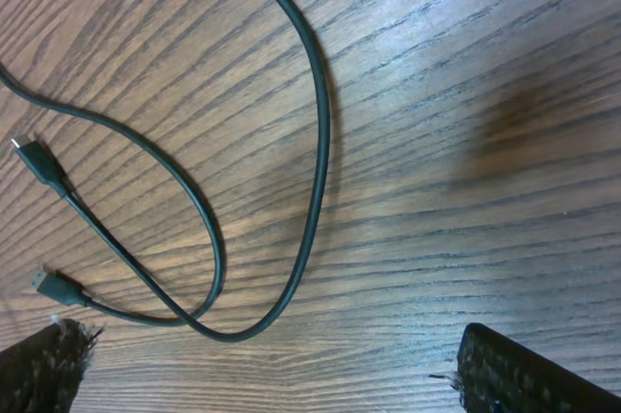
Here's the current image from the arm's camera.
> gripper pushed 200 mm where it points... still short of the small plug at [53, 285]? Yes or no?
No.
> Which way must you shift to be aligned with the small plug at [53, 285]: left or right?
Left.
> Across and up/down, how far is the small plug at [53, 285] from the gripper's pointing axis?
Left 146 mm / down 77 mm.
